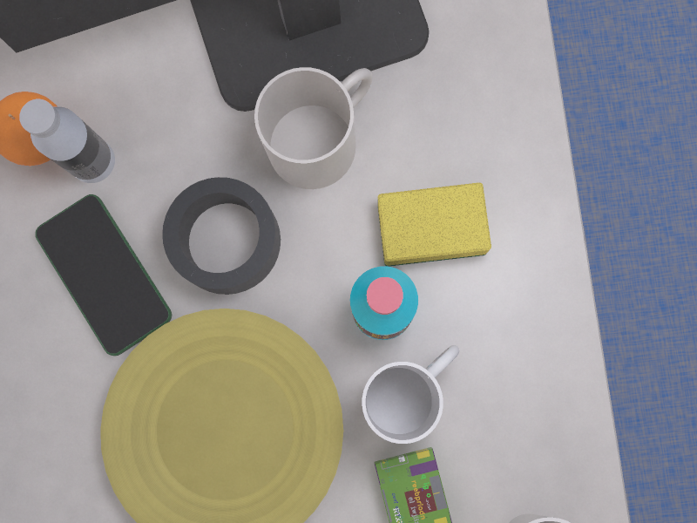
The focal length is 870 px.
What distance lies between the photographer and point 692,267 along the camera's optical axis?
147.2 cm

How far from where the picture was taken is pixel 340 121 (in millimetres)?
866

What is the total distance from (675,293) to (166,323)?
969mm

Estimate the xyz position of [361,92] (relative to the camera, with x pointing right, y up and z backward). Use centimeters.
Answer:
(1.2, 16.3, -83.7)

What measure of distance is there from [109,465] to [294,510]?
178 millimetres

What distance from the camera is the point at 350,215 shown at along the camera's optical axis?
33.72 inches

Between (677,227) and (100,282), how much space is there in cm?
102.9

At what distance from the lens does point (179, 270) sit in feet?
2.639

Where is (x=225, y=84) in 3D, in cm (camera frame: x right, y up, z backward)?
(-12.4, 17.7, -86.9)

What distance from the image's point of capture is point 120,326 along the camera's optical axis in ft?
2.751

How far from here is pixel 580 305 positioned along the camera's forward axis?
2.748 feet

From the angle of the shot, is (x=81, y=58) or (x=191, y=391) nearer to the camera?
(x=191, y=391)

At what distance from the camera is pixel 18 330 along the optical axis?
2.785 ft

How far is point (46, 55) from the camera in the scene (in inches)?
35.00

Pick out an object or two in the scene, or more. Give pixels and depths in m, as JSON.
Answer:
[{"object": "mug", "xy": [310, 125], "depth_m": 0.867}, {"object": "plate", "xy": [221, 423], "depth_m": 0.827}, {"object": "bottle", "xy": [67, 140], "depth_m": 0.758}]

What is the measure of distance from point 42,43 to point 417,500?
532mm

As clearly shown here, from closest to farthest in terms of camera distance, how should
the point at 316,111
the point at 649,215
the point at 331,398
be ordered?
the point at 331,398
the point at 316,111
the point at 649,215

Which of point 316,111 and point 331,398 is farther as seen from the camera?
point 316,111
